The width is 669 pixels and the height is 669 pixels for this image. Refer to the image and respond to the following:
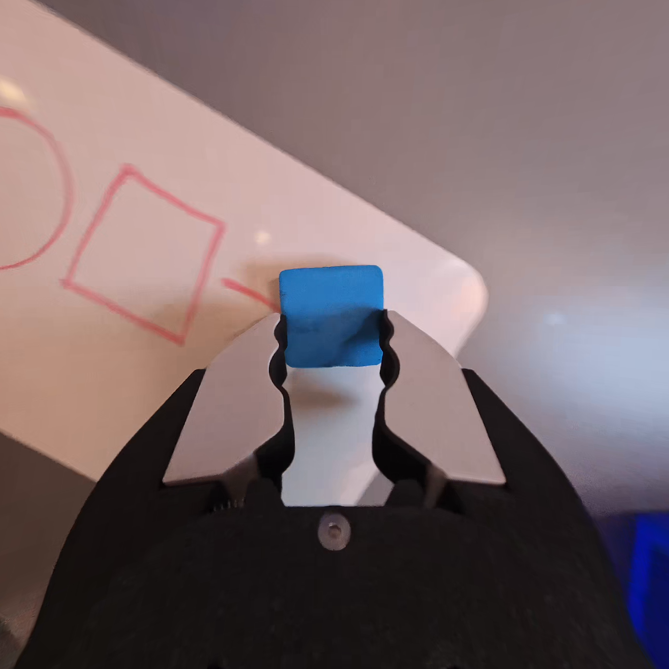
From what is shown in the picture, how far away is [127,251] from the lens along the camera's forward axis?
0.158 meters

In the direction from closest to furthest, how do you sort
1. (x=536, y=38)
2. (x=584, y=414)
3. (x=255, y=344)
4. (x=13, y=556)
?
(x=255, y=344)
(x=536, y=38)
(x=584, y=414)
(x=13, y=556)

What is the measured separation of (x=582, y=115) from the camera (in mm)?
139

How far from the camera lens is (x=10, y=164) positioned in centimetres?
15.3

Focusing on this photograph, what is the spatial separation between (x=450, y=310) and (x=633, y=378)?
0.110 meters

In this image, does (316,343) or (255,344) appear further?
(316,343)

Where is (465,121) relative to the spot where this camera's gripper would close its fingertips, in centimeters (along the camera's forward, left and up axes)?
(-0.2, -6.7, 10.0)

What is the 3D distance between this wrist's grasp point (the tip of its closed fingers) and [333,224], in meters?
0.052

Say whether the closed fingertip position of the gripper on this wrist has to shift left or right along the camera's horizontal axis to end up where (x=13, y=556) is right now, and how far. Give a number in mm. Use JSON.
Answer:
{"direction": "left", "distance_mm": 220}

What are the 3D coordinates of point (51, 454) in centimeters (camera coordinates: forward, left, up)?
(17.9, 18.0, -7.7)

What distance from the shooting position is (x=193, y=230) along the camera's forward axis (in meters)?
0.155

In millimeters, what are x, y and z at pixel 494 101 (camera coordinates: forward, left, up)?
(140, -80, 116)

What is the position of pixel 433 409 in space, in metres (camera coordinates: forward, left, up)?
(0.078, -0.027, -0.021)

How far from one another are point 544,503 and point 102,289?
0.699 feet

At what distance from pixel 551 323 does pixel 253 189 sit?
17.8 centimetres

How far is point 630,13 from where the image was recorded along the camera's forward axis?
0.432 ft

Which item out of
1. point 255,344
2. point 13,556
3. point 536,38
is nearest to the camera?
point 255,344

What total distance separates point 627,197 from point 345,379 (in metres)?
0.174

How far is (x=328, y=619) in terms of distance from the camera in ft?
0.132

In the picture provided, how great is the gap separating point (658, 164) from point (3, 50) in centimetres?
33.9

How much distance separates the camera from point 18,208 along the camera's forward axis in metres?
0.156

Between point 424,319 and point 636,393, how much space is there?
12.7 centimetres

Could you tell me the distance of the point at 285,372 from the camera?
108mm

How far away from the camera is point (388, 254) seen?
15.3cm

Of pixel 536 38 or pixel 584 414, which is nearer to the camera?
pixel 536 38

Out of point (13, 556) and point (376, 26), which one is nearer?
point (376, 26)

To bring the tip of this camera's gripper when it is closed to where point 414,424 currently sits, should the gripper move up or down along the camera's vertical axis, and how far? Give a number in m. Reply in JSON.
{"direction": "down", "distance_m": 0.032}
